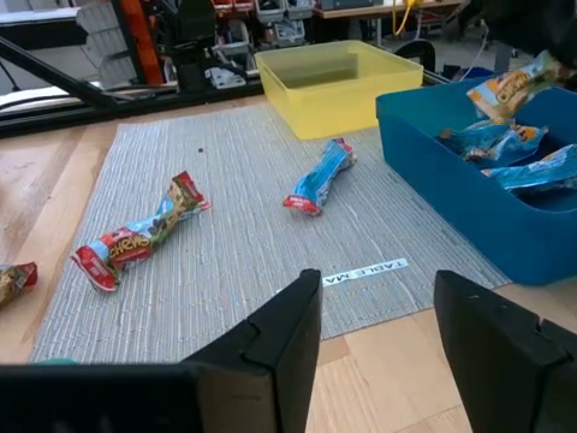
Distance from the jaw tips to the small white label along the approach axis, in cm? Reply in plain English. Something like 16.9 cm.
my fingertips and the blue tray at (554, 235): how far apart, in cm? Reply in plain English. The gap is 17.2 cm.
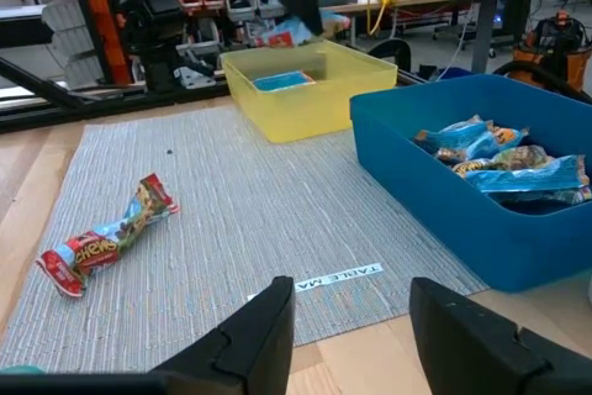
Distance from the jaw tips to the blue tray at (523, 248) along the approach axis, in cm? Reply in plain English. Something like 12.4 cm.
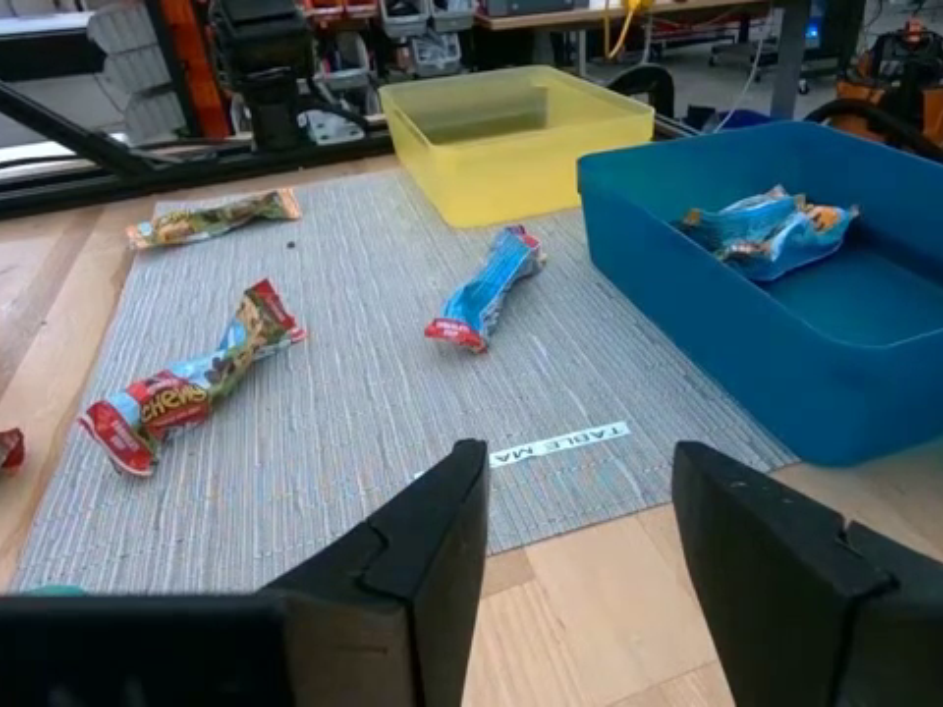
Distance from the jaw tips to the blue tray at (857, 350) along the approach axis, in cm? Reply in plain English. Something like 11.7 cm.
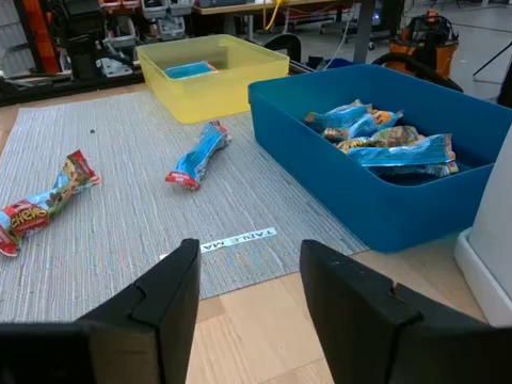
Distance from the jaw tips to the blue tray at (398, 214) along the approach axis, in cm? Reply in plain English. Something like 12.3 cm.
